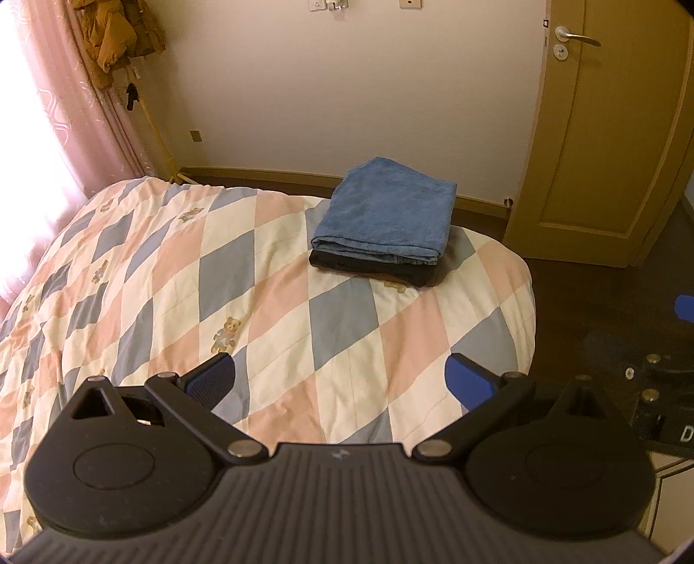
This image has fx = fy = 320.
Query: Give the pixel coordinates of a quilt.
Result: (x=277, y=277)
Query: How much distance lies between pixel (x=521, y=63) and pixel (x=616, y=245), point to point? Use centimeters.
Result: 91.1
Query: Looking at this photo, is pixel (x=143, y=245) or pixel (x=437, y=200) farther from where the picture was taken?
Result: pixel (x=143, y=245)
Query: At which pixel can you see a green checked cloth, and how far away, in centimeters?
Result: no green checked cloth visible
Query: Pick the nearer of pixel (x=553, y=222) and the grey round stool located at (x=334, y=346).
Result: grey round stool not visible
